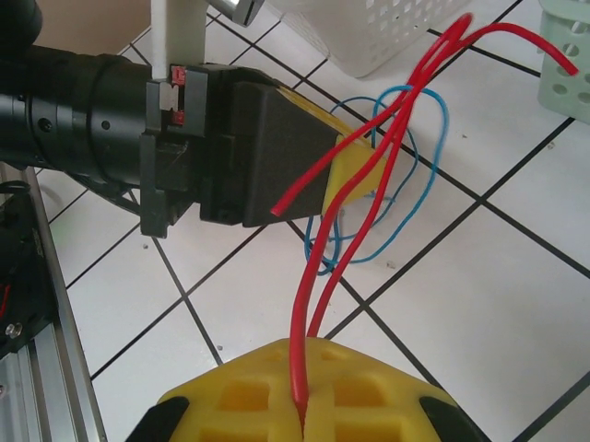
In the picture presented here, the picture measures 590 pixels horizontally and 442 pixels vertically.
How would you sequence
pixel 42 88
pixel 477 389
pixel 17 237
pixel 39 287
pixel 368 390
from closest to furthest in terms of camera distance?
pixel 368 390 → pixel 42 88 → pixel 477 389 → pixel 39 287 → pixel 17 237

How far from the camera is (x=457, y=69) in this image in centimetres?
28.1

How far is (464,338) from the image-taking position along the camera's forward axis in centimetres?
20.0

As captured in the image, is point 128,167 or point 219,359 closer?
point 128,167

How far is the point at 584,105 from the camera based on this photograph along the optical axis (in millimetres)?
214

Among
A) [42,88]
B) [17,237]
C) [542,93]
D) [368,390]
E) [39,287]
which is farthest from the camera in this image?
[17,237]

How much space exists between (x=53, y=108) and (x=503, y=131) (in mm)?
259

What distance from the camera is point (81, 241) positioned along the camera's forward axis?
0.360 meters

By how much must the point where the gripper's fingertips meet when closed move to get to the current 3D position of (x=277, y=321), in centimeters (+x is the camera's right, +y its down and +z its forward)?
(-1.4, 3.1, 15.2)

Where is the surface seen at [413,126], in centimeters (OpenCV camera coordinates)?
(8.9, -7.4, 27.3)

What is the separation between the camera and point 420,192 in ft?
0.813

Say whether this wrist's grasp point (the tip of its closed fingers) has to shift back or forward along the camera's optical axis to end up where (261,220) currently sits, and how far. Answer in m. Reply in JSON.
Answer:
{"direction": "forward", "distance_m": 0.064}

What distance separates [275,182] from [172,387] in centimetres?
18.2

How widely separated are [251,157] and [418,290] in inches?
5.31

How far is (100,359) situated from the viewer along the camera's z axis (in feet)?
0.939

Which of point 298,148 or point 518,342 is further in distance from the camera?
point 518,342

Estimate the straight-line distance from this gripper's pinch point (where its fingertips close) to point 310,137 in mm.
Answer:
90

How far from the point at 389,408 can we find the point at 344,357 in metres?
0.018

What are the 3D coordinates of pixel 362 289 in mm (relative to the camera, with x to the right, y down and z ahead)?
(44, 42, 233)

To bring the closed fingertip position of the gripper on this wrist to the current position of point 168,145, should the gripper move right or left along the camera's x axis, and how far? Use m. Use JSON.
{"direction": "left", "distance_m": 0.048}

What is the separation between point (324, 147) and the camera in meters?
0.152

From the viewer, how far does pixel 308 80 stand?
340 mm

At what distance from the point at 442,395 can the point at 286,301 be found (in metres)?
0.189

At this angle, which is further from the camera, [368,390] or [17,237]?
[17,237]

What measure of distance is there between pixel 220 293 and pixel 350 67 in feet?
0.680

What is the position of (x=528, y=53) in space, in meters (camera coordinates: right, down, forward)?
(0.171, -0.125, 0.263)

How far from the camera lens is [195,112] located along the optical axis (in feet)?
0.426
